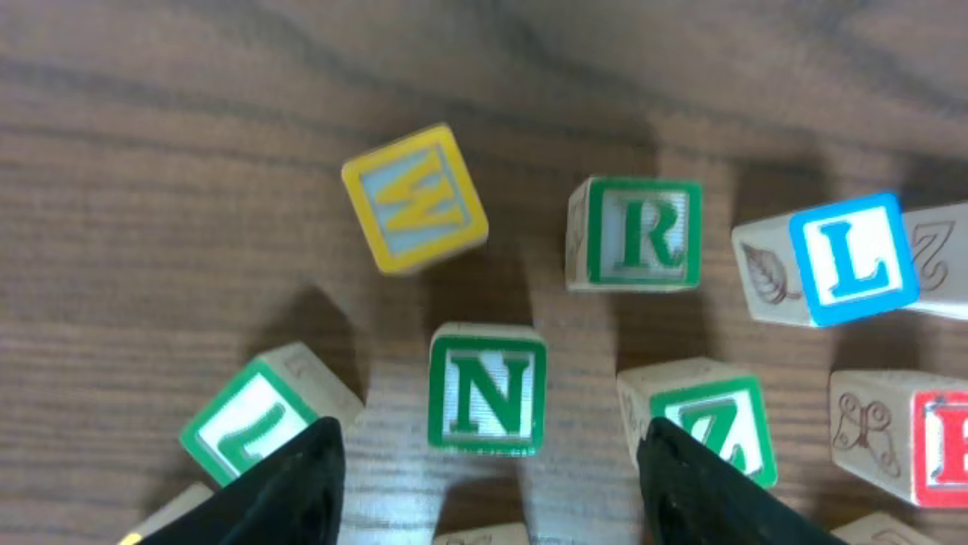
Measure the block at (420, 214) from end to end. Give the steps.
True size ≈ 3.2 cm
Opposite edges: (392, 142), (438, 259)
Size in pixels = √((438 - 392)² + (259 - 142)²) = 126 px
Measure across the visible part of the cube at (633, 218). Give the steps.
True size ≈ 2.9 cm
Opposite edges: (633, 179), (633, 289)
Size in pixels = 289 - 179 = 110 px
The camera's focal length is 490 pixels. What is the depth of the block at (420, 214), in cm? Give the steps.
Depth = focal length · true size / size in pixels = 490 · 3.2 / 126 = 12.4 cm
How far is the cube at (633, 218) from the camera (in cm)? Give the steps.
Depth = focal length · true size / size in pixels = 490 · 2.9 / 110 = 12.9 cm
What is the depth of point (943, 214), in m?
0.141
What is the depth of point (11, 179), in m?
0.153
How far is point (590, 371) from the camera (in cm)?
15.6
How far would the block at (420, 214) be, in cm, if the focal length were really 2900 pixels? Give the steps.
Depth = focal length · true size / size in pixels = 2900 · 3.2 / 126 = 73.7 cm
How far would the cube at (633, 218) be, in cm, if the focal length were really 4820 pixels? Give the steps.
Depth = focal length · true size / size in pixels = 4820 · 2.9 / 110 = 127.1 cm
